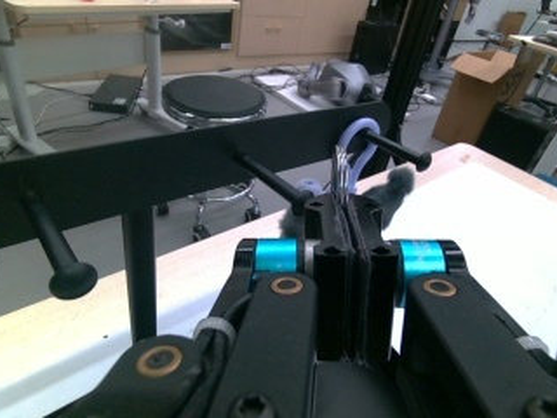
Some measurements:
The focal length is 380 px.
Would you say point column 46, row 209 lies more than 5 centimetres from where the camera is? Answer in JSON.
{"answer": true}
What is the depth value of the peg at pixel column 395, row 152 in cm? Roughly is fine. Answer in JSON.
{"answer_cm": 16}
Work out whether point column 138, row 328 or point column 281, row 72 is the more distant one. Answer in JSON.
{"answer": "point column 281, row 72"}
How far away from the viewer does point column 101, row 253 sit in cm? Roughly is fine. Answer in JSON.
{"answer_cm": 123}
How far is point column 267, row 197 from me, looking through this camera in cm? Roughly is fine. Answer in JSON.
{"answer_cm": 158}
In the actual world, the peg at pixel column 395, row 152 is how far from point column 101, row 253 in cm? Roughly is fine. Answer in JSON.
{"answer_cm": 124}
